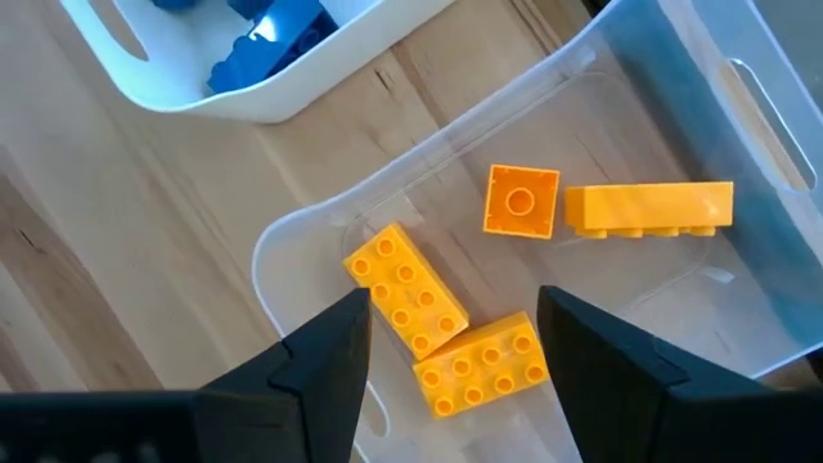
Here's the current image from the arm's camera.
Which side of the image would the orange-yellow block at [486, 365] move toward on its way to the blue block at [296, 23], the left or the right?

Left.

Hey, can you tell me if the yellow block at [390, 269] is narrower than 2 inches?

Yes.

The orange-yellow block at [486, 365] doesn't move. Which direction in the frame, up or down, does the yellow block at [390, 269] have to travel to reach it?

Down.

